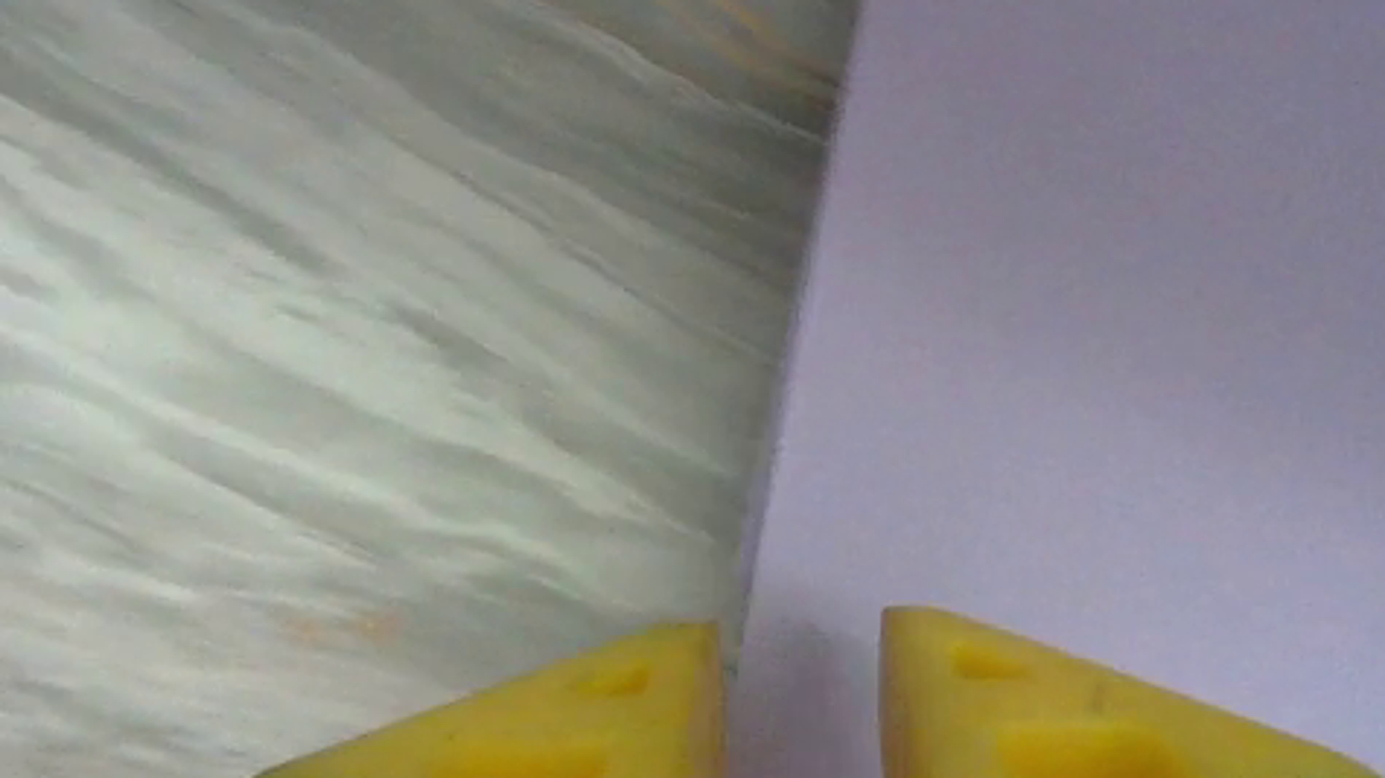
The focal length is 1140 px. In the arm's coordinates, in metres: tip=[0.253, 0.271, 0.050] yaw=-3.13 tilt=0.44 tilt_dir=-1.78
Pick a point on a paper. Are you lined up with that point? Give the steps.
Paper: pixel (1226, 269)
Spot straight below the gripper: (772, 556)
Error right in the image ≈ 0.054 m
Error up in the image ≈ 0.030 m
Image right, in the arm's axes = (cos(yaw), sin(yaw)) = (cos(-3.13), sin(-3.13)) = (-1.000, -0.012)
Image up, in the arm's axes = (-sin(yaw), cos(yaw)) = (0.012, -1.000)
Move = error right * image right + error up * image up = 0.054 * (-1.000, -0.012) + 0.030 * (0.012, -1.000) = (-0.054, -0.031) m
New position = tip + move = (0.253, 0.271) + (-0.054, -0.031) = (0.199, 0.240) m
Length of the move = sqrt((-0.054)^2 + (-0.031)^2) = 0.062 m
Lined up (within 0.02 m)? 0.062 >= 0.02, so no
